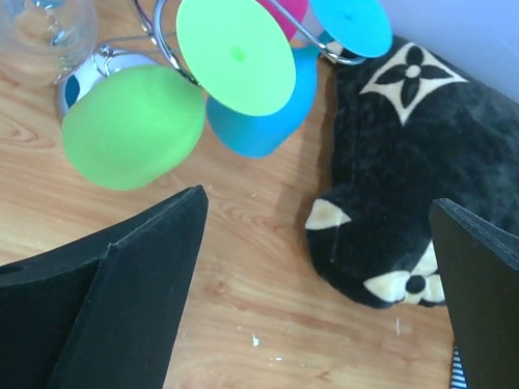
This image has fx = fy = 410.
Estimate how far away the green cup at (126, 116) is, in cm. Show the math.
True size ≈ 7.5 cm
Opposite edges: (97, 84), (173, 168)
Size in pixels = sqrt((173 - 97)^2 + (168 - 84)^2) = 113 px
Distance = focal length * true size / size in pixels = 410 * 7.5 / 113 = 27.2 cm
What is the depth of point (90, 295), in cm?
7.6
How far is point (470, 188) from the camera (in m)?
0.52
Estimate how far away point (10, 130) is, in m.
0.43
